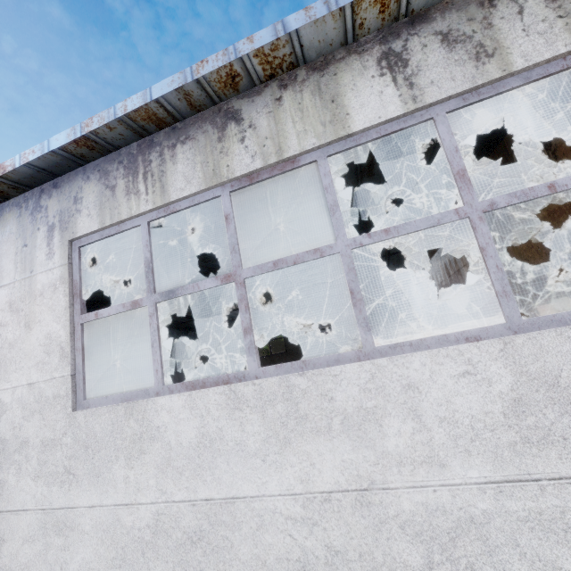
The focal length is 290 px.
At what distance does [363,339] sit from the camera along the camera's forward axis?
2.48 metres

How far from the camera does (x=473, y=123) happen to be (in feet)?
16.2

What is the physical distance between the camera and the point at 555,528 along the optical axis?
1.89 meters

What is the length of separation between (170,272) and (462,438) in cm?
1007

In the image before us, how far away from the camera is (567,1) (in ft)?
7.75

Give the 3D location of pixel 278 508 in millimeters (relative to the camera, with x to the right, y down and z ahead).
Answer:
(-57, 1893, 2418)

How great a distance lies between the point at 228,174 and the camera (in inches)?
122

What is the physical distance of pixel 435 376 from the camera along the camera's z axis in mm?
2227

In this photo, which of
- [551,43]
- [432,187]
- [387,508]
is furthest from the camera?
[432,187]

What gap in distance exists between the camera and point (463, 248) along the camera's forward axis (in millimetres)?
9359

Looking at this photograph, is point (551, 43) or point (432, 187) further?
point (432, 187)

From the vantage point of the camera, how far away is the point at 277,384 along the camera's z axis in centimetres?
258

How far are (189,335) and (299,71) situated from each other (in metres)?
19.9

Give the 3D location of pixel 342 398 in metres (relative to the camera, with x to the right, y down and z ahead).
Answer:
(0.48, 0.95, 2.40)

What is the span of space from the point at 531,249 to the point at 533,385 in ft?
16.9

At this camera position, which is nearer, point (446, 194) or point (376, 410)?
point (376, 410)

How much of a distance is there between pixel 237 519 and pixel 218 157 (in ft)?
11.7

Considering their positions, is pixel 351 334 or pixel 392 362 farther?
pixel 351 334

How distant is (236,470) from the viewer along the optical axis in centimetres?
257

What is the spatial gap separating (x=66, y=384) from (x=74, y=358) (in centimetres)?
29

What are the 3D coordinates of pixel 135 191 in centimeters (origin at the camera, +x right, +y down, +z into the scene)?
(-183, -114, 347)

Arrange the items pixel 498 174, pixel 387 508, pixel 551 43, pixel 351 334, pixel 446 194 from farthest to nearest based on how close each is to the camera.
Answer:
1. pixel 351 334
2. pixel 446 194
3. pixel 498 174
4. pixel 551 43
5. pixel 387 508

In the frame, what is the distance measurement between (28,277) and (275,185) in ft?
13.2
